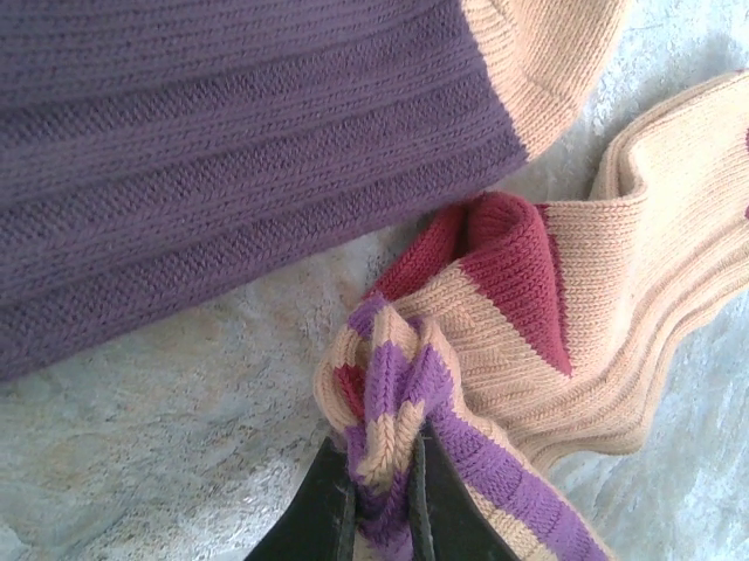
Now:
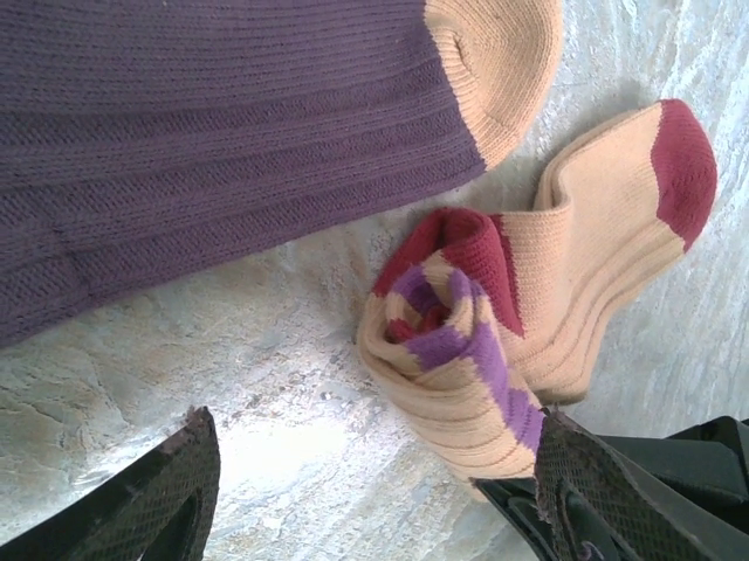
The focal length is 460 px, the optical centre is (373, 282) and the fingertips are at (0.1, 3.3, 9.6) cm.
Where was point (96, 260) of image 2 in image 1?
out of view
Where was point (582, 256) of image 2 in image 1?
[649, 264]
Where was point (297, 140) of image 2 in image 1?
[241, 138]
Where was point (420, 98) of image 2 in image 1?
[429, 61]
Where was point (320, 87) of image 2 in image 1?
[274, 52]
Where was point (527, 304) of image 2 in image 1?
[578, 331]
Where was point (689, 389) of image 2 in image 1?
out of view
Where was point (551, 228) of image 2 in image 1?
[619, 225]
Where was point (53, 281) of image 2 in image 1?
out of view
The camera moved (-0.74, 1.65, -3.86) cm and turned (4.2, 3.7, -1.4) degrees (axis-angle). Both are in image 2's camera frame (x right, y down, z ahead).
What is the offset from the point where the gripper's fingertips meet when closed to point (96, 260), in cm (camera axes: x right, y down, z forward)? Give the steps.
In image 1: out of view, so can't triangulate
Depth ≈ 9.4 cm
Right of the camera = (x - centre x) * depth / focal length = (96 - 373) * 9.4 / 460 = -5.7 cm
Down from the camera = (y - centre y) * depth / focal length = (260 - 282) * 9.4 / 460 = -0.4 cm
From the fingertips = (right, down, depth) - fingertips = (-5.7, -0.4, 9.4) - (0.1, 3.3, 9.6) = (-5.8, -3.7, -0.2) cm
Between the fingers? no
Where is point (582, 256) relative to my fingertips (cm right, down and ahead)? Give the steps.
In image 1: (649, 264)
Lens distortion: small
Corrected for the turn = (649, 264) rotated by (-4.2, -3.7, 1.4) degrees = (610, 304)
Parallax in y = 304 - 256 = 48 px
Pixels from centre = 304 - 282 = 22 px
Depth = (focal length * move down - pixels from centre * move ahead) / parallax = (460 * 1.65 - 22 * (-3.86)) / 48 = (759 - (-84.92)) / 48 = 843.92 / 48 = 17.6 cm
Right of the camera = (x - centre x) * depth / focal length = (582 - 373) * 17.6 / 460 = 8.0 cm
Down from the camera = (y - centre y) * depth / focal length = (256 - 282) * 17.6 / 460 = -1.0 cm
From the fingertips = (right, down, depth) - fingertips = (8.0, -1.0, 17.6) - (0.1, 3.3, 9.6) = (7.9, -4.3, 8.0) cm
Between the fingers? no
